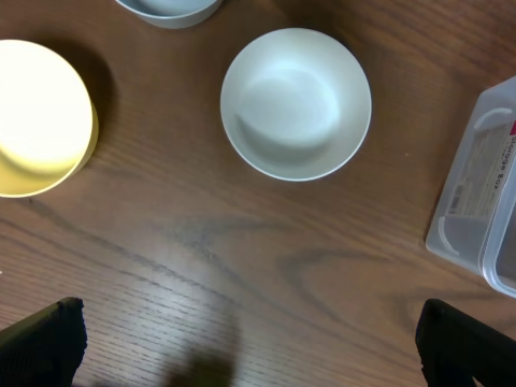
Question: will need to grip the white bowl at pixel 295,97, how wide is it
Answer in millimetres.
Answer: About 121 millimetres

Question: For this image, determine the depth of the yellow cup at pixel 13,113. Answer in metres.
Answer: About 0.30 metres

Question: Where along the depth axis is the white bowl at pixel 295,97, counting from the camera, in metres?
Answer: About 0.32 metres

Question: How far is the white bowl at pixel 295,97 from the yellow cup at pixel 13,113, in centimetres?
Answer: About 25 centimetres

